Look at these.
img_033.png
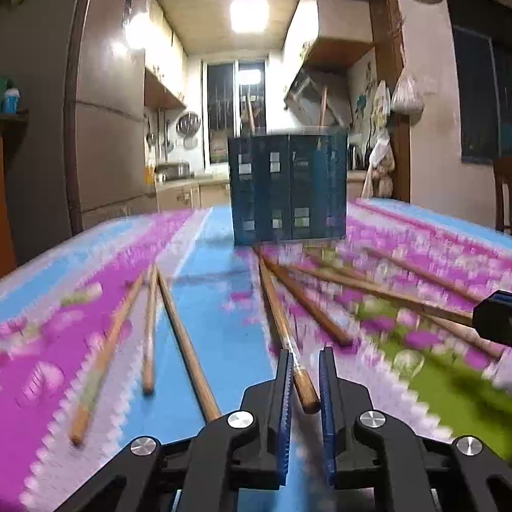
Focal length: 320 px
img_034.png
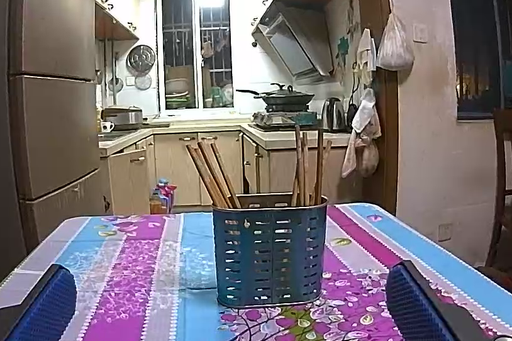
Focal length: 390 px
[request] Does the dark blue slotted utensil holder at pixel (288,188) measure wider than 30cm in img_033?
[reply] No.
